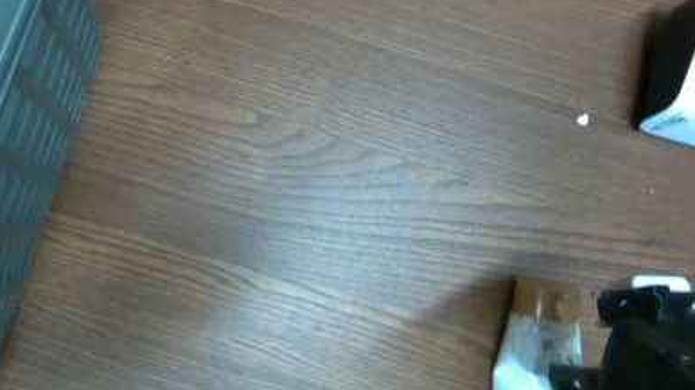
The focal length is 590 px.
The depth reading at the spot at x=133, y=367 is 0.444 m.
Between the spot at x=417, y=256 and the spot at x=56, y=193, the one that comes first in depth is the spot at x=56, y=193.
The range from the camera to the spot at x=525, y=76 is 0.540 m.
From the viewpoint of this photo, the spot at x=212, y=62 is 0.475 m away.
